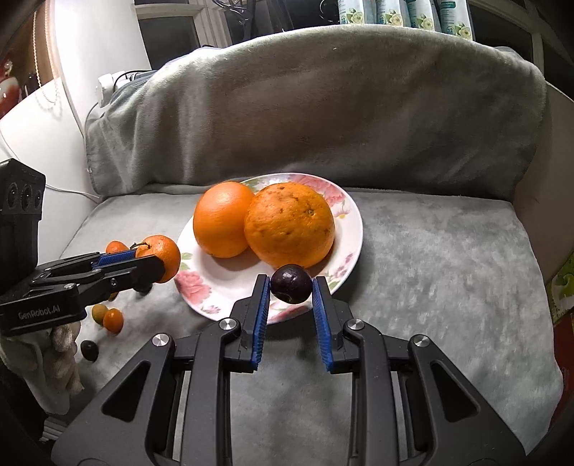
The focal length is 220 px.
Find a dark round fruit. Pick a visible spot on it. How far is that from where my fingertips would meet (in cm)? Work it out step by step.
Where the fingertips would meet: pixel (290, 287), depth ≈ 12.9 cm
Dark round fruit: pixel (291, 285), depth ≈ 11.6 cm
Forward = object depth - fingertip depth = 11.6 - 12.9 = -1.3 cm
Right of the fingertips ≈ 0.1 cm
Down from the fingertips ≈ -0.5 cm
Total distance = √(forward² + right² + down²) = √((-1.3)² + 0.1² + (-0.5)²) = 1.4 cm
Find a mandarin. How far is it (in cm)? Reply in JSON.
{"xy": [290, 224], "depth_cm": 15.2}
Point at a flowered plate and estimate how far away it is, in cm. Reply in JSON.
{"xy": [210, 284], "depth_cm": 18.4}
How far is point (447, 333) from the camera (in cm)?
11.9
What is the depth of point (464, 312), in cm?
12.5
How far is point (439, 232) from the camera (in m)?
0.185
